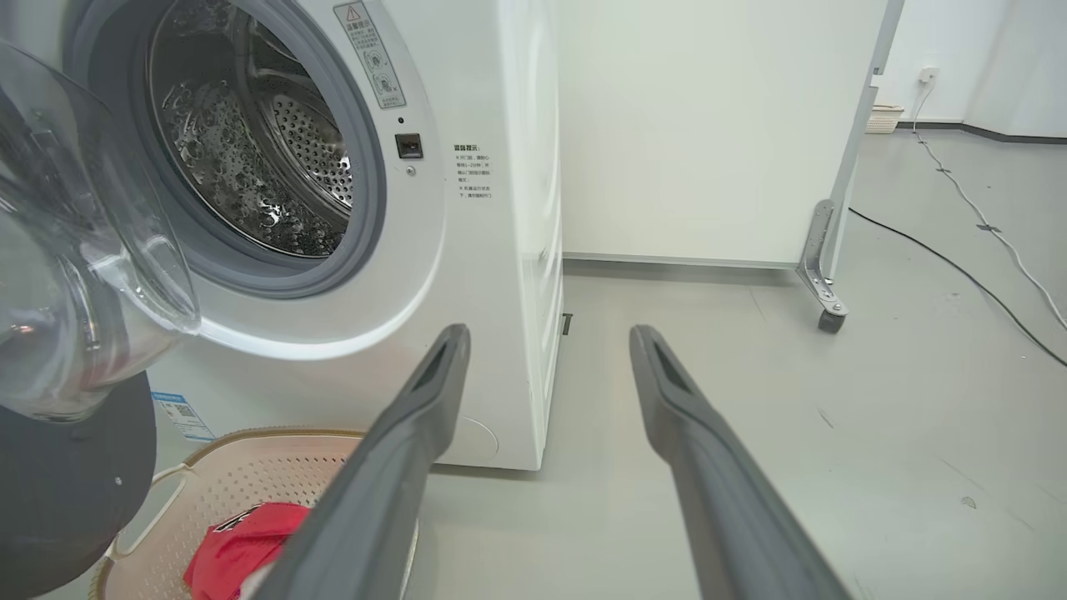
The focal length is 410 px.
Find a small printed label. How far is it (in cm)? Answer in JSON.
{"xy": [472, 159], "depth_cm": 33.1}
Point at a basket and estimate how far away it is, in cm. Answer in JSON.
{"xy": [261, 465], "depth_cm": 51.0}
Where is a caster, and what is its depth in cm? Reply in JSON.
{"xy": [831, 322], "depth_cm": 82.2}
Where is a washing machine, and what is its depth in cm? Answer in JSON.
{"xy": [343, 86], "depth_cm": 32.6}
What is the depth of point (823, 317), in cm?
82.9
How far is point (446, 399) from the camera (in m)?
0.088
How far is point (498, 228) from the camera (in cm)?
36.3
